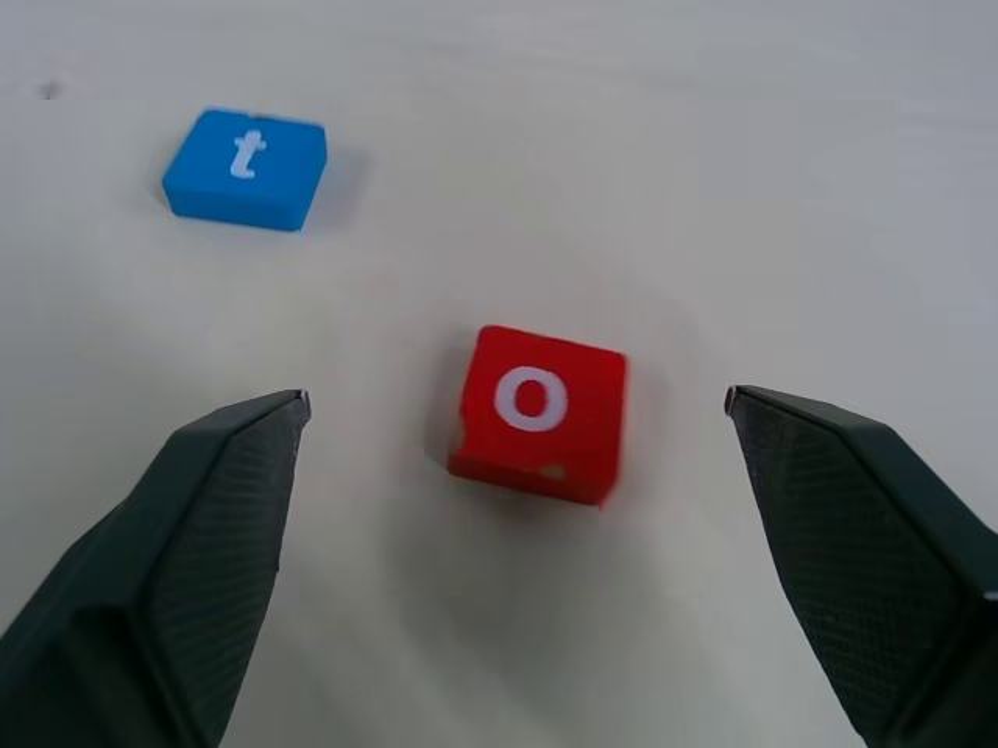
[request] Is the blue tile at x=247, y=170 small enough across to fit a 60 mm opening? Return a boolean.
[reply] true
